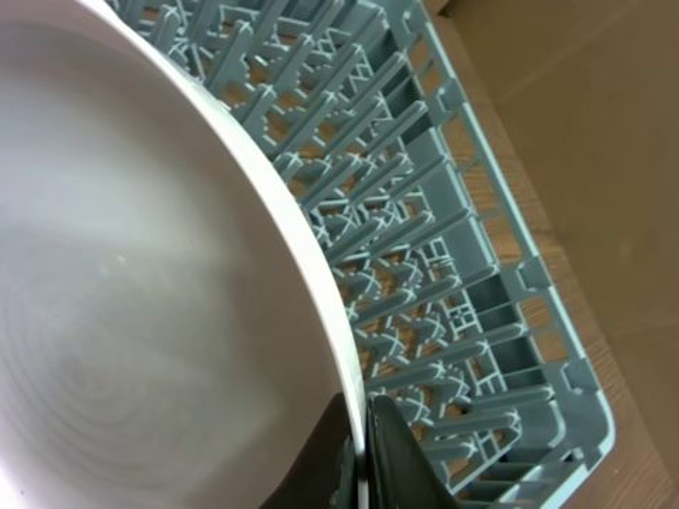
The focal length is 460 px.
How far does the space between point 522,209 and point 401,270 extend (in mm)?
293

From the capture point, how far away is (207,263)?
0.11 meters

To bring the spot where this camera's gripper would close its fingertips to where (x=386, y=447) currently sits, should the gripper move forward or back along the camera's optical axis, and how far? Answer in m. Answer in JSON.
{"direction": "back", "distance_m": 0.027}

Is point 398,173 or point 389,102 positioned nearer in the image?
point 398,173

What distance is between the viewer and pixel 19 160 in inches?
4.50

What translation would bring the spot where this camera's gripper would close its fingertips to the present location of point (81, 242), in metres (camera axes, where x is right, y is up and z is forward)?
(-0.069, 0.037, 0.023)

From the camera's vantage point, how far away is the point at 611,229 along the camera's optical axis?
58.2 centimetres

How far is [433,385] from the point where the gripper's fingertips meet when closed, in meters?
0.32

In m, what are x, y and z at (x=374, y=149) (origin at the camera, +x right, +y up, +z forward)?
(0.035, 0.104, 0.452)

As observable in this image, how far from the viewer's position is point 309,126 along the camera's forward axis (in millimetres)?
366

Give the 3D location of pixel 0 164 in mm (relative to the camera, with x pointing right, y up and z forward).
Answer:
(-83, 22, 115)

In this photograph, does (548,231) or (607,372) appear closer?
(607,372)

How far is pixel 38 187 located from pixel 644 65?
2.078 ft

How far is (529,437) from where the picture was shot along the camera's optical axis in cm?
41.3

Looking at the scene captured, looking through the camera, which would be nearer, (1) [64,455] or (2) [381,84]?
(1) [64,455]

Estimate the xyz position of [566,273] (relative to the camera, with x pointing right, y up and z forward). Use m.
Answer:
(0.316, -0.026, 0.622)

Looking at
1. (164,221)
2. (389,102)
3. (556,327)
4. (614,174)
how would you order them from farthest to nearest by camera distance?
(614,174)
(389,102)
(556,327)
(164,221)

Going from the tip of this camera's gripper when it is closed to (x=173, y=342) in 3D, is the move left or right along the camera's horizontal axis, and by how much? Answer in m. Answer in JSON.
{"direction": "left", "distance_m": 0.046}

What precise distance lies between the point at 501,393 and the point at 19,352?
36.7 centimetres

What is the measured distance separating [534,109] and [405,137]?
267 mm

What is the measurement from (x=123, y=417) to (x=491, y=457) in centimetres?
35.8

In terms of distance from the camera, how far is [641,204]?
550mm

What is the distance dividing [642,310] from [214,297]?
0.62 metres

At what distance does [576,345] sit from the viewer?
382 mm

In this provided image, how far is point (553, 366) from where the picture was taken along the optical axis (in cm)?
39.9

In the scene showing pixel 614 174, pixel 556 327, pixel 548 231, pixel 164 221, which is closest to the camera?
pixel 164 221

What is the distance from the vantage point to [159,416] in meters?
0.12
